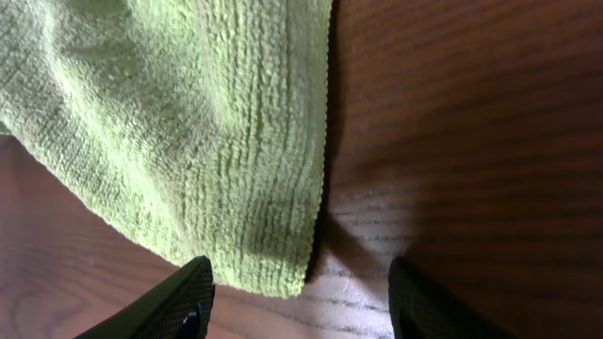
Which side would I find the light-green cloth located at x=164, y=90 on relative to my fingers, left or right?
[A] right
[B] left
B
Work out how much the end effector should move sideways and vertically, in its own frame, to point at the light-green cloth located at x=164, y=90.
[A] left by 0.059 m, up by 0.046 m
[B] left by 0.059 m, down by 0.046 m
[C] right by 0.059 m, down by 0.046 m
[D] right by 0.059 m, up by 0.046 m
A
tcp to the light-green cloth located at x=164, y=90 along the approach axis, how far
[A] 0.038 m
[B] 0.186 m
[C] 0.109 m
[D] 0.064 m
D
